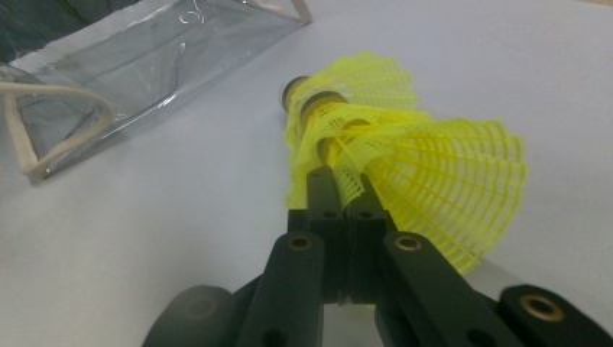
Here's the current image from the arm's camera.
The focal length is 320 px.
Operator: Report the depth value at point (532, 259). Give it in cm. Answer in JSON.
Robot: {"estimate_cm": 11.9}
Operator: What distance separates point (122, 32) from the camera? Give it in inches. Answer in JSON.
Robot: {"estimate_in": 14.1}
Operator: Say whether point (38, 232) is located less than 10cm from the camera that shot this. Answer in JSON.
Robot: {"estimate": false}
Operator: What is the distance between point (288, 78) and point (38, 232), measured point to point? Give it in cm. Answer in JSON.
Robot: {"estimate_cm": 18.2}
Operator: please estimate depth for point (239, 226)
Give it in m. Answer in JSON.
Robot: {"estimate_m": 0.156}
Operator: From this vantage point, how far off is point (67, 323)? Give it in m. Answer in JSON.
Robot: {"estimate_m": 0.140}
